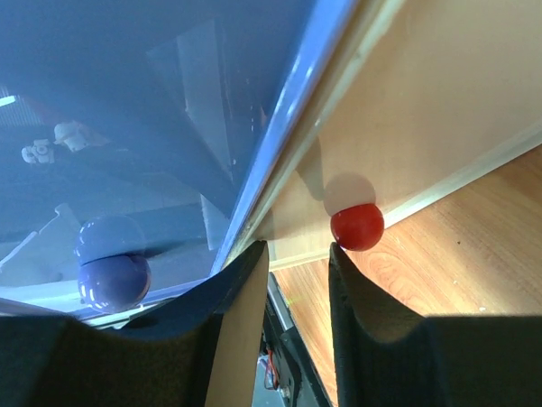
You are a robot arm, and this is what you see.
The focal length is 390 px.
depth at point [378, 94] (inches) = 3
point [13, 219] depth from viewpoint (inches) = 4
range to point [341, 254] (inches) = 5
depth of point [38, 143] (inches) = 3
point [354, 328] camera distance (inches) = 3
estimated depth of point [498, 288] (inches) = 5
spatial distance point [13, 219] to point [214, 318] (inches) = 2
